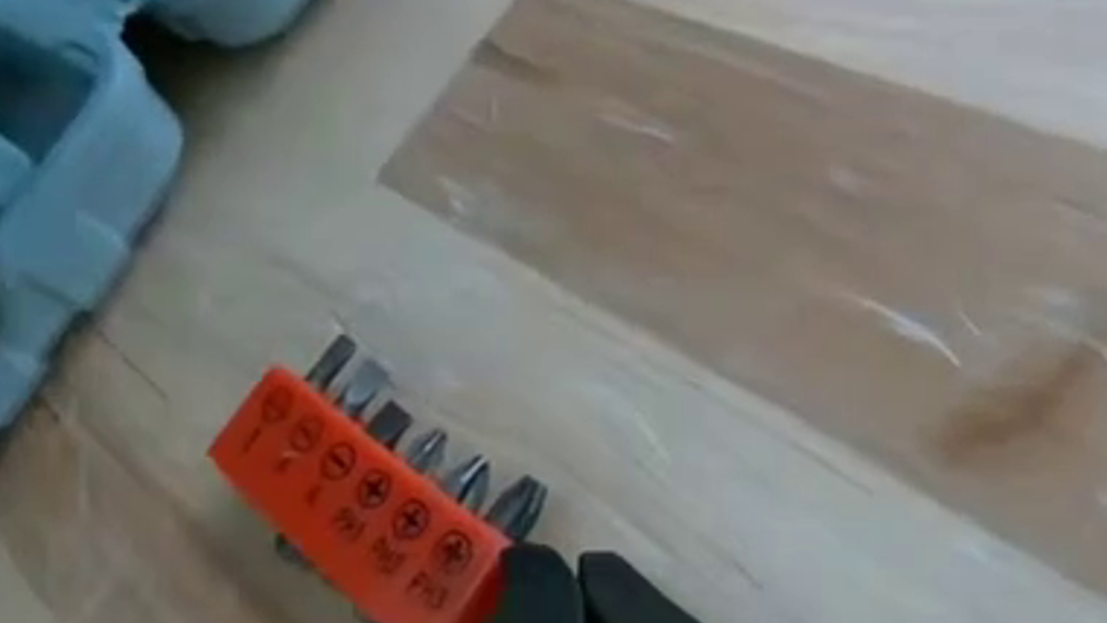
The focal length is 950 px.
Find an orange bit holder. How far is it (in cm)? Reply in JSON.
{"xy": [394, 542], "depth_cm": 11.6}
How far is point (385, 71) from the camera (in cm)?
16.0
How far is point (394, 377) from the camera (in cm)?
13.5
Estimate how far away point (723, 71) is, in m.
0.129
